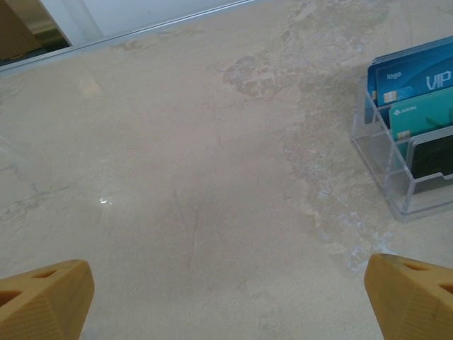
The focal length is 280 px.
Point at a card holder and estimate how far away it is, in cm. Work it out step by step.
Pixel: (414, 205)
Endpoints: (354, 117), (438, 211)
Span in the image = √((438 − 354)² + (211 − 117)²) = 126 px
Physical span ≈ 11.0 cm
Depth = focal length × physical span ÷ span in the image = 280 × 11.0 ÷ 126 = 24.4 cm
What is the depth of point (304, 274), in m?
0.23
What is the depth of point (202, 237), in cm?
26.1
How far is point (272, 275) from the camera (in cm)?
23.4
